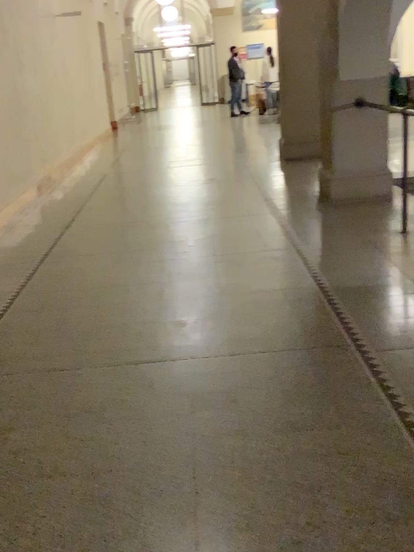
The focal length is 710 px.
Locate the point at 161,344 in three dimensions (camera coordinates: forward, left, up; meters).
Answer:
(3.79, 0.24, -0.37)

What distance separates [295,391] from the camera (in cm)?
314

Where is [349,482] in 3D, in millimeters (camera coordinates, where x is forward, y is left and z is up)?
(2445, -487, -707)

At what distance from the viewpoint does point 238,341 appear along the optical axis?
3755 mm

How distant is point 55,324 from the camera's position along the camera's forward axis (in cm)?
421

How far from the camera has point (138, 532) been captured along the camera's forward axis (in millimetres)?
2258

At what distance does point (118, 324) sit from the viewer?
13.5 ft

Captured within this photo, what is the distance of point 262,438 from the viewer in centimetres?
277

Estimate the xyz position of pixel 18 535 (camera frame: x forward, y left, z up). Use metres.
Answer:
(2.29, 0.62, -0.85)

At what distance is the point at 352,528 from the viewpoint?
220 centimetres

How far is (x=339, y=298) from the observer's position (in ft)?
13.9

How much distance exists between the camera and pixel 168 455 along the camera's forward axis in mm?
2697
